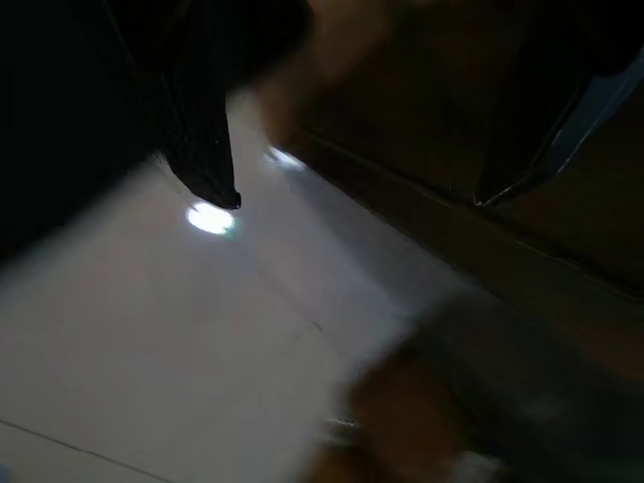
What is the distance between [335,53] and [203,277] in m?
0.55

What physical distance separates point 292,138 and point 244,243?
0.800 feet

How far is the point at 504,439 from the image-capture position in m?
0.98

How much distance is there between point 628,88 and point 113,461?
116.3cm

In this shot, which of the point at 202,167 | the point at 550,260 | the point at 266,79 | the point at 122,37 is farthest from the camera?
the point at 266,79

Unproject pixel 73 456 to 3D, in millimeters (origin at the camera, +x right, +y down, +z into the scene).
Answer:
(-555, 465, 883)

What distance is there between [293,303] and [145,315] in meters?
0.33

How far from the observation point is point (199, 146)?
81 mm

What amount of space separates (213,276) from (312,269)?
0.23 m

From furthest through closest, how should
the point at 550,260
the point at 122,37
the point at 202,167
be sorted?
the point at 550,260
the point at 202,167
the point at 122,37

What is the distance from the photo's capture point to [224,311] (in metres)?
0.90

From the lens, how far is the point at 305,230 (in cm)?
90.3

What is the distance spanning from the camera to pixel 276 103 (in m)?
0.85

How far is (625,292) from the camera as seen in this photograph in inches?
11.32

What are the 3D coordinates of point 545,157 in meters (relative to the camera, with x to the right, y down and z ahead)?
(0.045, -0.018, 0.079)

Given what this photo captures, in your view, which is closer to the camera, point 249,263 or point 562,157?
point 562,157

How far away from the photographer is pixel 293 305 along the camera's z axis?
0.97 m

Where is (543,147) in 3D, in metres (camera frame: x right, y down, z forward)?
(0.044, -0.020, 0.078)

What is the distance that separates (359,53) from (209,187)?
0.87 metres

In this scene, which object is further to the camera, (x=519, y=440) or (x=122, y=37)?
(x=519, y=440)

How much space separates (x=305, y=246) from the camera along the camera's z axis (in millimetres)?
917

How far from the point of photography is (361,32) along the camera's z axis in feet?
2.80
